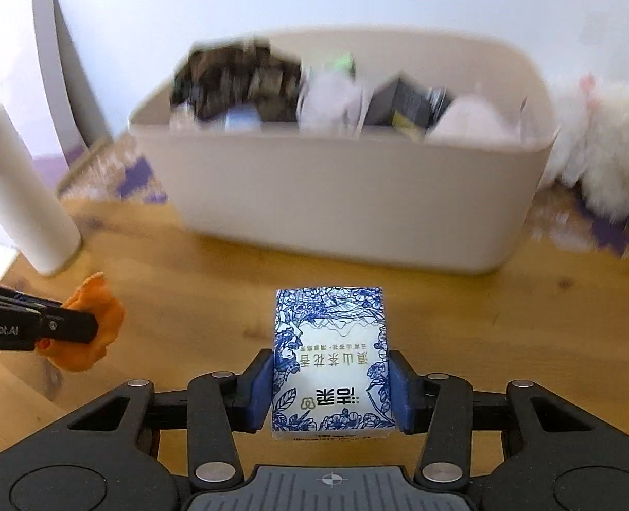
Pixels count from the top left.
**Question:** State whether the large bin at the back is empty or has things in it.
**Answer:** The bin has several items in it.

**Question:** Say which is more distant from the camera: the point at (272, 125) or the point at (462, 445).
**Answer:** the point at (272, 125)

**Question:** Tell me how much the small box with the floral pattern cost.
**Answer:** I can't tell from the photo how much the box cost.

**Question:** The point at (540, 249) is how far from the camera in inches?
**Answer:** 10.7 inches

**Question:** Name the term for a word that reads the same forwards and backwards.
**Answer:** Such a word is called a palindrome.

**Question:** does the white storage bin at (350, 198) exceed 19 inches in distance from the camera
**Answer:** nope

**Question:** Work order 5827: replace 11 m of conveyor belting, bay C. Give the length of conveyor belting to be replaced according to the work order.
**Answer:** The work order calls for 11 m of conveyor belting to be replaced.

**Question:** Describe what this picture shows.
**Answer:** A black gripper holds a small blue-and-white patterned box above a wooden surface, with a large pale bin of assorted items behind it and another gripper holding something orange at the left.

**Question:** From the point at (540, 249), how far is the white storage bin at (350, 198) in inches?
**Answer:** 6.7 inches

